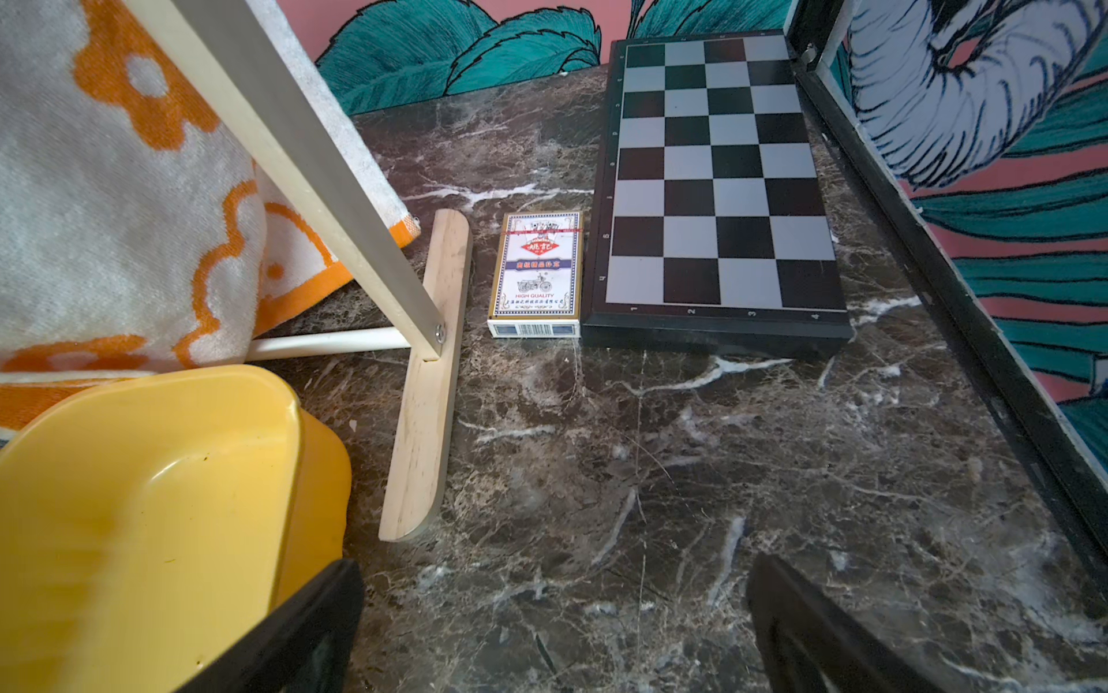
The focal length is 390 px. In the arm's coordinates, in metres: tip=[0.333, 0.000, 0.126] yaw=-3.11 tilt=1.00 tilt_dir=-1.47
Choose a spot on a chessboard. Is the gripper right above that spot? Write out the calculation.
Chessboard: pixel (710, 256)
Where the gripper would land: (577, 591)
Error right in the picture ≈ 0.087 m
Error up in the picture ≈ 0.163 m
Picture right, in the arm's axes = (cos(yaw), sin(yaw)) = (cos(-3.11), sin(-3.11)) = (-1.000, -0.032)
Picture up, in the arm's axes = (-sin(yaw), cos(yaw)) = (0.032, -1.000)
Move = error right × picture right + error up × picture up = 0.087 × (-1.000, -0.032) + 0.163 × (0.032, -1.000) = (-0.082, -0.166) m
Target = tip + move = (0.333, 0.000) + (-0.082, -0.166) = (0.251, -0.166) m
Length of the move = √((-0.082)² + (-0.166)²) = 0.185 m
Lined up (within 0.02 m)? 0.185 ≥ 0.02, so no
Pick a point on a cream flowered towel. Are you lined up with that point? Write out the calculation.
Cream flowered towel: pixel (159, 253)
Where the gripper would land: (577, 591)
Error right in the picture ≈ -0.181 m
Error up in the picture ≈ 0.122 m
Picture right, in the arm's axes = (cos(yaw), sin(yaw)) = (cos(-3.11), sin(-3.11)) = (-1.000, -0.032)
Picture up, in the arm's axes = (-sin(yaw), cos(yaw)) = (0.032, -1.000)
Move = error right × picture right + error up × picture up = -0.181 × (-1.000, -0.032) + 0.122 × (0.032, -1.000) = (0.185, -0.116) m
Target = tip + move = (0.333, 0.000) + (0.185, -0.116) = (0.518, -0.116) m
Length of the move = √(0.185² + (-0.116)²) = 0.218 m
Lined up (within 0.02 m)? 0.218 ≥ 0.02, so no
